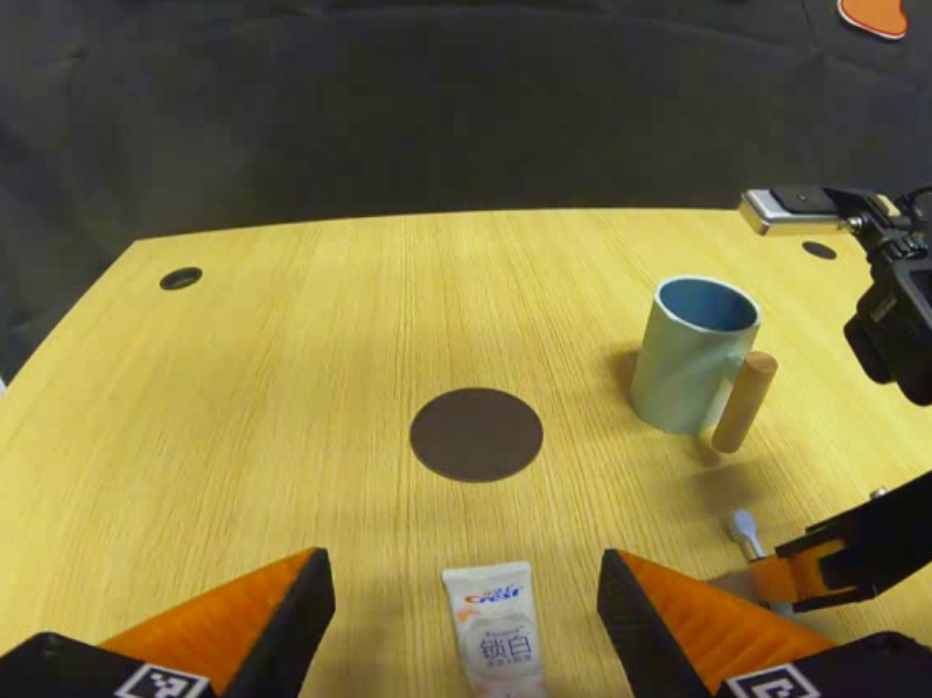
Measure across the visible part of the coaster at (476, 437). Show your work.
Physical size ≈ 10.0 cm
Edge pixels: (409, 435), (544, 435)
Apparent size = 544 − 409 = 135 px
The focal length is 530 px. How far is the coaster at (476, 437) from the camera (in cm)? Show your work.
Distance = focal length × physical size ÷ apparent size = 530 × 10.0 ÷ 135 = 39.3 cm
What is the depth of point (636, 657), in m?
0.103
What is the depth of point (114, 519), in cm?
30.1
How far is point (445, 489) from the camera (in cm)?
34.1
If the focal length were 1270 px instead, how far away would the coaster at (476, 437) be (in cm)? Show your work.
Distance = focal length × physical size ÷ apparent size = 1270 × 10.0 ÷ 135 = 94.1 cm
